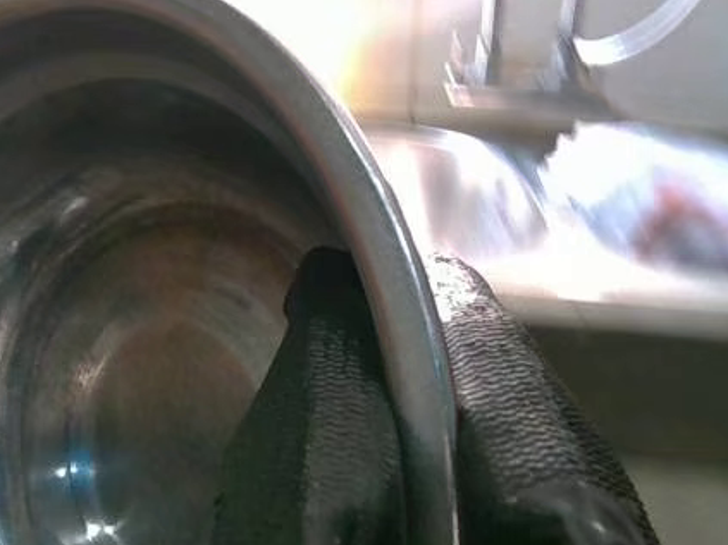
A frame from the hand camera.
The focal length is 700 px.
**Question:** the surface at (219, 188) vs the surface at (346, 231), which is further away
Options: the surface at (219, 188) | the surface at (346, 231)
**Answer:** the surface at (219, 188)

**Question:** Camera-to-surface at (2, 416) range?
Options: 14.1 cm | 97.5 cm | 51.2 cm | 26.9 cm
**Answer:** 14.1 cm

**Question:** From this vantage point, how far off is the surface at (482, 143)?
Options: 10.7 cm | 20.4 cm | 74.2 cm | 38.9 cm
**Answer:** 74.2 cm

